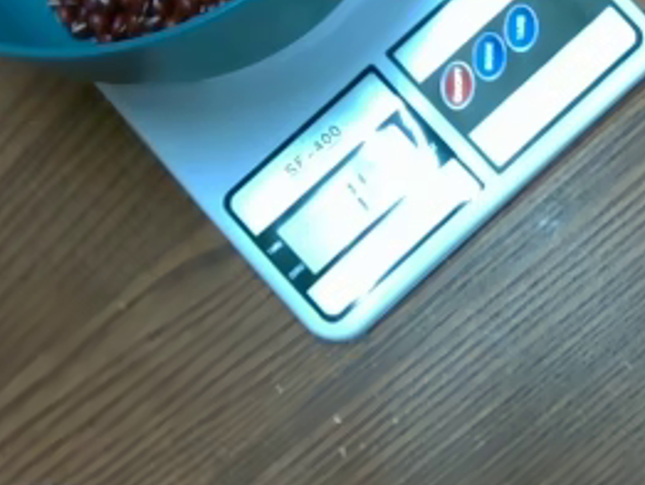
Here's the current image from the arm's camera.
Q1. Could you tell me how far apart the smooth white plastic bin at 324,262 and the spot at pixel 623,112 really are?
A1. No smooth white plastic bin in this image

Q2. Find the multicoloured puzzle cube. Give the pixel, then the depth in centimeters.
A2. No multicoloured puzzle cube in view

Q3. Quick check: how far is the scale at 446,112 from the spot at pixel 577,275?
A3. 7.0 centimeters

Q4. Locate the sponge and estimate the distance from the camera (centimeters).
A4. Sponge not visible

